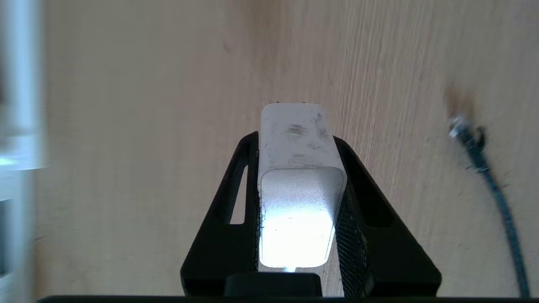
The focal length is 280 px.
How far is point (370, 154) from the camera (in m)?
0.194
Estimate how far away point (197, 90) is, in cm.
18.6
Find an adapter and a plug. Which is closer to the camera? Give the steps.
Adapter: at (300, 168), depth ≈ 8.8 cm
Plug: at (462, 128), depth ≈ 18.9 cm
Compare the depths: 8.8 < 18.9
Answer: adapter
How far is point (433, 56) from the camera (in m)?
0.181
